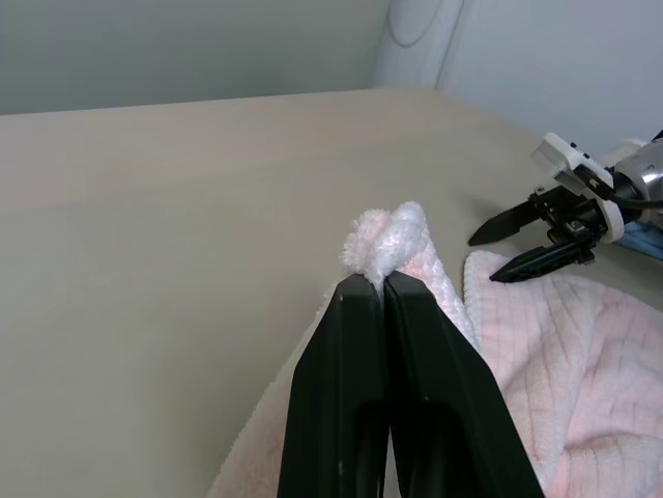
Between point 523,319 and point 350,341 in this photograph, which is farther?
point 523,319

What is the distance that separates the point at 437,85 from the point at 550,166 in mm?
702

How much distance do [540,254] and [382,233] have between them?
30.4cm

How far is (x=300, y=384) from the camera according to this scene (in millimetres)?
65

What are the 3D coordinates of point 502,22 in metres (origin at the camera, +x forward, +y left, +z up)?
(0.852, -0.360, 0.480)

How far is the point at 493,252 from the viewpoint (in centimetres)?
39.8

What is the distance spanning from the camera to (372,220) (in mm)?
106

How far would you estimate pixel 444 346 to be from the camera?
0.067 m

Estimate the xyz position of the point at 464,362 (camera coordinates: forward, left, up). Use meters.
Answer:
(0.066, -0.021, -0.018)

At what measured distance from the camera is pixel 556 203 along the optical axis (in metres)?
0.371

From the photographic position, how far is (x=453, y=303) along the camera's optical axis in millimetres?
131

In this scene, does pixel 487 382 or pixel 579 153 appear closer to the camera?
pixel 487 382

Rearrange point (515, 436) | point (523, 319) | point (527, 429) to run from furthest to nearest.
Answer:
point (523, 319) → point (527, 429) → point (515, 436)

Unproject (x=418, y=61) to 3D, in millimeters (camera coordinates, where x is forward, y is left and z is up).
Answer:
(980, -207, 454)

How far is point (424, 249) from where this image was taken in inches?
4.58

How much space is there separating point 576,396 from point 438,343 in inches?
9.94

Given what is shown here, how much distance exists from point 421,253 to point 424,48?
3.237 ft

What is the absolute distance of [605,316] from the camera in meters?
0.349

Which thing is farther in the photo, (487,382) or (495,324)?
(495,324)

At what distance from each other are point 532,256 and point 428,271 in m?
0.275

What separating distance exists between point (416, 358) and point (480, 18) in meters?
1.009

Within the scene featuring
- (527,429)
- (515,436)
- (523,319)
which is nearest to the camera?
(515,436)

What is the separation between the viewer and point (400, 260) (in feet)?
0.316
